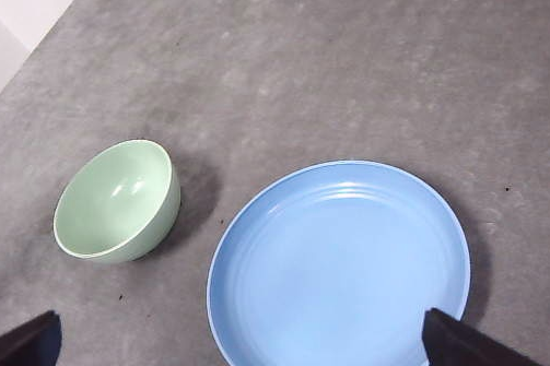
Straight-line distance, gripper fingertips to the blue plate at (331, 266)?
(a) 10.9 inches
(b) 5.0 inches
(a) 10.9 inches
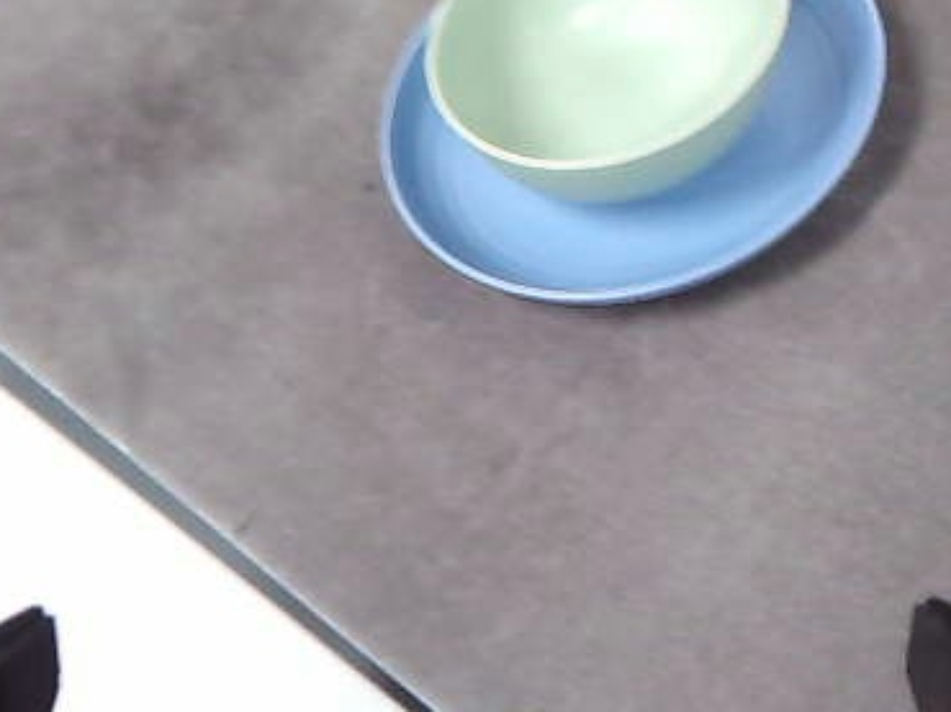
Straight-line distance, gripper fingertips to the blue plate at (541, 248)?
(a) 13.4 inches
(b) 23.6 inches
(a) 13.4 inches
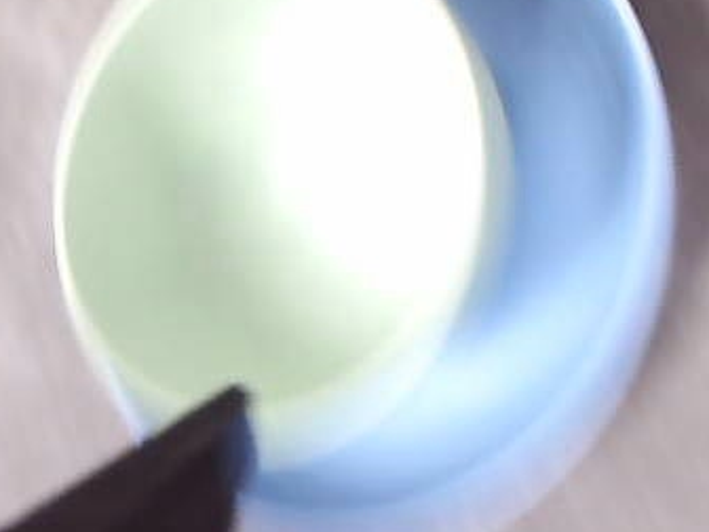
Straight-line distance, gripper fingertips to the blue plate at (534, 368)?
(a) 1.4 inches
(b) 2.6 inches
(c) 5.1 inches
(c) 5.1 inches
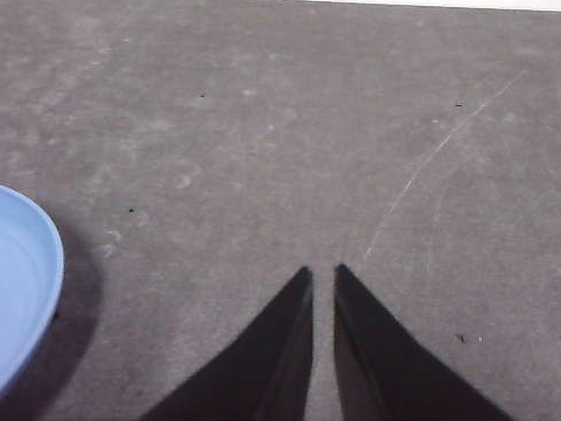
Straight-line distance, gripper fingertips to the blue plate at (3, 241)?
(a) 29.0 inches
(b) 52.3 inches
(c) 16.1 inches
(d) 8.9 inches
(d) 8.9 inches
